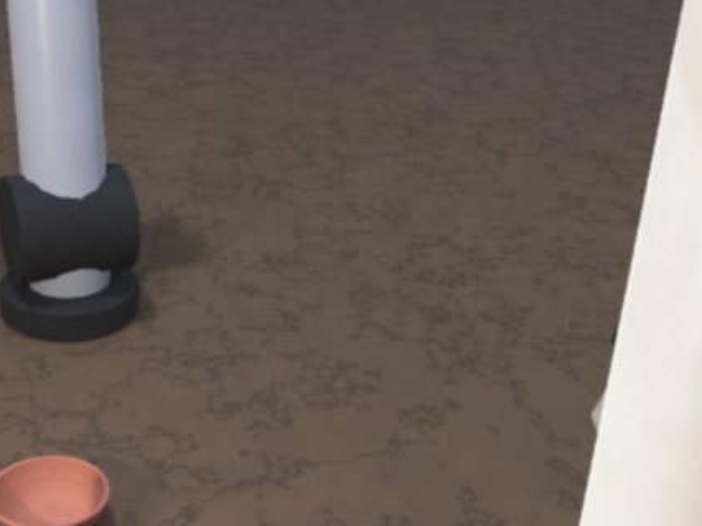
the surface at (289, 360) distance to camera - 109 cm.
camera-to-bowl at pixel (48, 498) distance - 87 cm.
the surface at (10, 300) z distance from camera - 108 cm.
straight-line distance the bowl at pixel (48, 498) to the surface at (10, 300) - 28 cm.
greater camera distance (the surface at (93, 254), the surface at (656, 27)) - The surface at (656, 27).
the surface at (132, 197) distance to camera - 108 cm.
